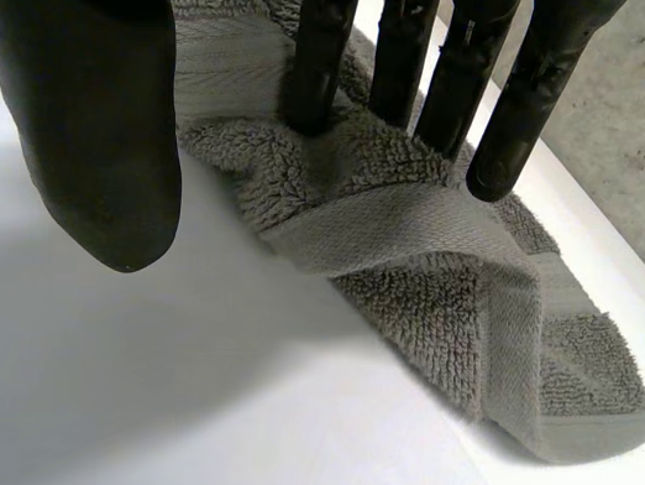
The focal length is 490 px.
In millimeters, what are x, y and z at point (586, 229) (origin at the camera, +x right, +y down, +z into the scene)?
(296, -15, 540)

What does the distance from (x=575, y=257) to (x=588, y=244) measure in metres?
0.047

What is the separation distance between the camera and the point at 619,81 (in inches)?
22.20

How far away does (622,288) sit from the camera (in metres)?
0.510

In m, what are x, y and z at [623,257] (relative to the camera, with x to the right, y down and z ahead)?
(0.347, 0.018, 0.553)

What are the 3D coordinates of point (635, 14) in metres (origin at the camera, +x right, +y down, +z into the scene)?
(0.361, -0.263, 0.544)

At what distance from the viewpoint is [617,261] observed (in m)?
0.538

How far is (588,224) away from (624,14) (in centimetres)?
25.0

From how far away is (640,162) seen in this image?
1.853 feet

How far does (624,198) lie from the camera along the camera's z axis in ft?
1.907

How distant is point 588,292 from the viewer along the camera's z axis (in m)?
0.471

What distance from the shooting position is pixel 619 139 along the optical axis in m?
0.574

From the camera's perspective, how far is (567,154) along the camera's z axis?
2.002 ft

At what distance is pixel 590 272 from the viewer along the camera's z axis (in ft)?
1.609
